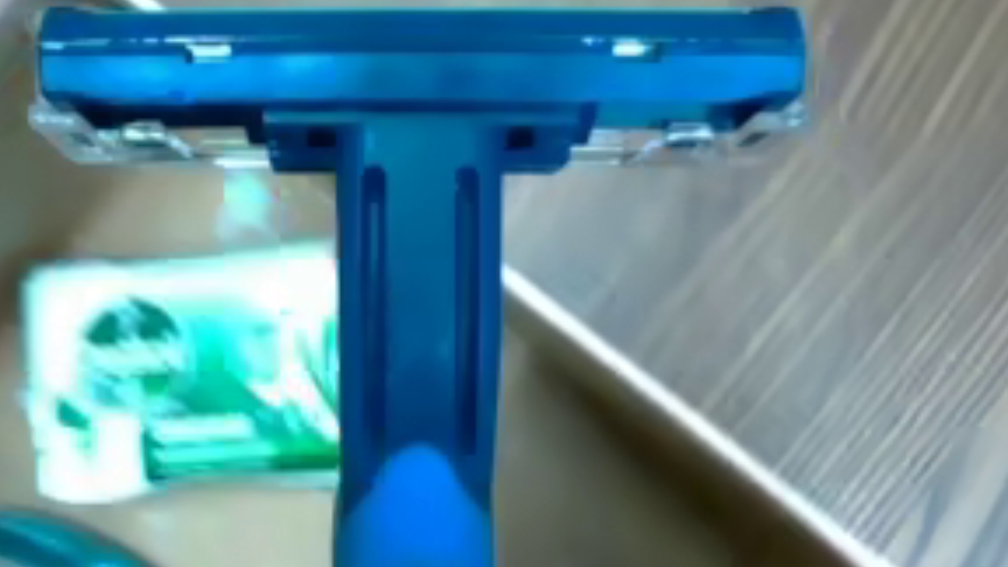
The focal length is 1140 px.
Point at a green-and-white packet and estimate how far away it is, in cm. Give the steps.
Location: (176, 372)
Edges: (173, 260), (191, 476)
Span in the image = √((191 - 173)² + (476 - 260)²) = 217 px
Real span ≈ 5.0 cm
Distance = focal length · real span / span in the image = 1140 · 5.0 / 217 = 26.3 cm
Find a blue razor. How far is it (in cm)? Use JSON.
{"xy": [421, 85], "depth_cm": 7.7}
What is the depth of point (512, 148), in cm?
8.2
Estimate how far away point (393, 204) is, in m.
0.078
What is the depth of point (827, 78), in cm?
27.7
